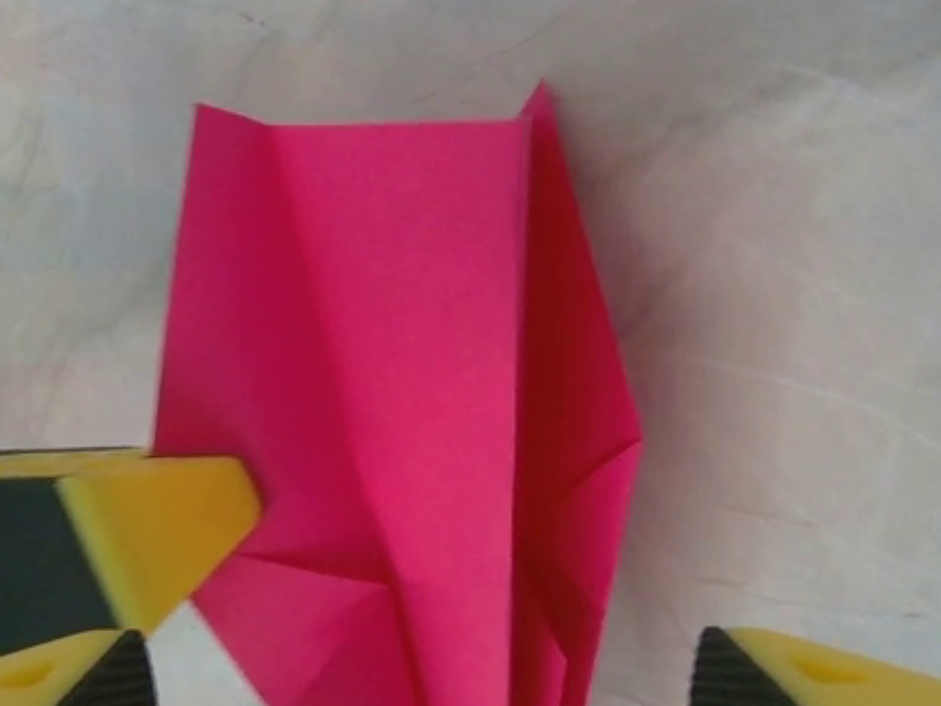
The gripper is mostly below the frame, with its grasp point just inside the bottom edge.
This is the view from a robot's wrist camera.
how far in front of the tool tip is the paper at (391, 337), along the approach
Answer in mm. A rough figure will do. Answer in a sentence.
For the fingertips to be even with the paper at (391, 337), the arm must advance 96 millimeters.
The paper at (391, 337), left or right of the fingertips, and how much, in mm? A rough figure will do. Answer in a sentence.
Lining my fingers up with the paper at (391, 337) takes a sideways move of 6 millimeters to the left.
